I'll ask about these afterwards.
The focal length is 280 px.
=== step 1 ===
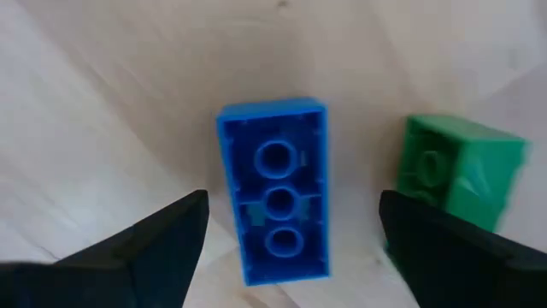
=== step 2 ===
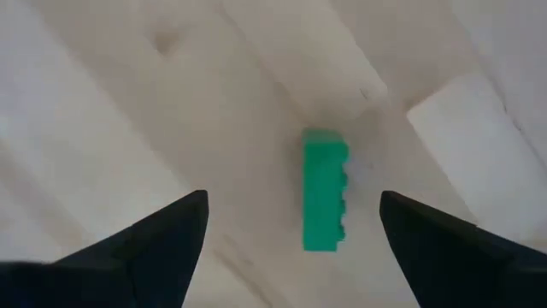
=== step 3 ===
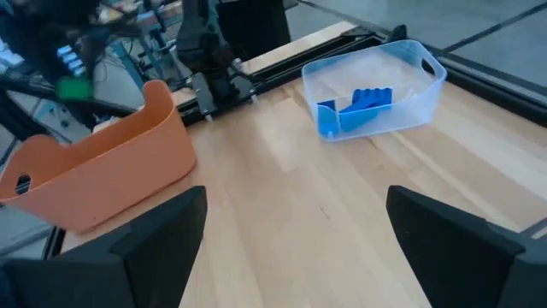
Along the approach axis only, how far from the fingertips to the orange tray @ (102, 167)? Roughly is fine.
The approach-axis offset between the TCP and the orange tray @ (102, 167) is 25cm.

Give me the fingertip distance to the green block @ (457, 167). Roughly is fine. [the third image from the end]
Measured at the fingertips, my distance to the green block @ (457, 167) is 5cm.

